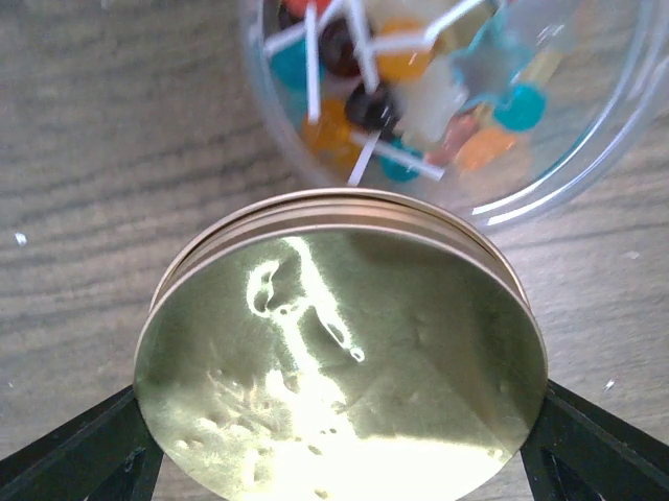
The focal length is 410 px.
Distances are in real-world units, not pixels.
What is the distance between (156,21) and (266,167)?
5.6 centimetres

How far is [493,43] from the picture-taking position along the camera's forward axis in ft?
0.419

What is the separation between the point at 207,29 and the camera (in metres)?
0.128

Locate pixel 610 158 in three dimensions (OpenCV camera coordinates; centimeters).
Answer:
(9.5, -3.4, 14.2)

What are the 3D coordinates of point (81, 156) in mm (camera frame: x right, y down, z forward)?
(-91, -35, 143)

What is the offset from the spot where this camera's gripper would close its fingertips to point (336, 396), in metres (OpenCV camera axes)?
(-0.001, -0.007, -0.016)

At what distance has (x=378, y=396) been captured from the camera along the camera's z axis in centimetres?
7.9

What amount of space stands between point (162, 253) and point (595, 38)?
166mm

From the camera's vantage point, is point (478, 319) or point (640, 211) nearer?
point (478, 319)

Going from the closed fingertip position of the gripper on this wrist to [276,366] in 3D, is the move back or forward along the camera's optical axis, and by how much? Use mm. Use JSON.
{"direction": "back", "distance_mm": 18}

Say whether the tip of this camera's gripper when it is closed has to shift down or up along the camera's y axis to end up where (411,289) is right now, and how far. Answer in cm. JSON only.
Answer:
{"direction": "up", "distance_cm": 2.9}

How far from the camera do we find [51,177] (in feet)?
0.478

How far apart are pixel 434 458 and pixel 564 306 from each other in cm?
10.9

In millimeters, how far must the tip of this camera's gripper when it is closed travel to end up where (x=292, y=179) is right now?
81

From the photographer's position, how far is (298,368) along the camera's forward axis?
77mm

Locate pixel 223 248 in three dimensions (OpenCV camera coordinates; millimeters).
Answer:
(-19, -1, 69)

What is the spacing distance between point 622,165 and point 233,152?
0.448 feet

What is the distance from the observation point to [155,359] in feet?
0.249

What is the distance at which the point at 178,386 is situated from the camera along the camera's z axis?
7.9 centimetres

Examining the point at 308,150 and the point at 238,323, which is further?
the point at 308,150

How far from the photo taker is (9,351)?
0.571ft

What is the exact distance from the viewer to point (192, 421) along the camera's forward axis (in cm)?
8.2

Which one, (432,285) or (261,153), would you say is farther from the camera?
(261,153)

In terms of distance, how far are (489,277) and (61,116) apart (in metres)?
0.147

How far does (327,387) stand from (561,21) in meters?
0.131
